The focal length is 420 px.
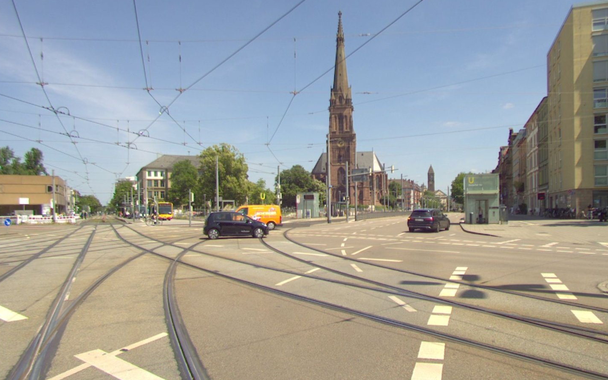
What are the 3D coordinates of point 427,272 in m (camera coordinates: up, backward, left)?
(-1.82, -9.40, -2.79)

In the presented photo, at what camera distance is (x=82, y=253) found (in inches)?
624

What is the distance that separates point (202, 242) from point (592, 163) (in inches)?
1706

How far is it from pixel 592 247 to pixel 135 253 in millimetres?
16276

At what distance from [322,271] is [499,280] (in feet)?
12.5

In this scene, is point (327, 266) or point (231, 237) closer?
point (327, 266)

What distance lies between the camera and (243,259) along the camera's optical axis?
12.6 m

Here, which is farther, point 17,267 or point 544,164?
point 544,164

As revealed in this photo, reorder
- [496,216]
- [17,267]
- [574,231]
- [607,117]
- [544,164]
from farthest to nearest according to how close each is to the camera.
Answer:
[544,164]
[607,117]
[496,216]
[574,231]
[17,267]

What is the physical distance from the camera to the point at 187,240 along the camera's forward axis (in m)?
20.9

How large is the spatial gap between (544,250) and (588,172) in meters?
38.0

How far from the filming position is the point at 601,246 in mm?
15005

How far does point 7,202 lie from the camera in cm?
7111

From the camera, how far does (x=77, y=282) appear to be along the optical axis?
8.88 meters

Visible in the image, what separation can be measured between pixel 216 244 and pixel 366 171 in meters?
33.3

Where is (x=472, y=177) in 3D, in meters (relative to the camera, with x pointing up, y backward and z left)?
(1.11, -36.30, -14.70)

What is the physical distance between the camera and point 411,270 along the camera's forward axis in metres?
9.55

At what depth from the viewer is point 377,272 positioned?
9.31 metres

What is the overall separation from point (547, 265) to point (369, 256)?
16.4 ft

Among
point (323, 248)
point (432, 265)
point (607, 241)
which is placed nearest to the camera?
point (432, 265)

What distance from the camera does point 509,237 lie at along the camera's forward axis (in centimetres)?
1968

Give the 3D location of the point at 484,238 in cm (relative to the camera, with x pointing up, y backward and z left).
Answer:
(-220, -1929, -845)

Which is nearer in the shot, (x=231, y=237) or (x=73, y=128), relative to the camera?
(x=231, y=237)
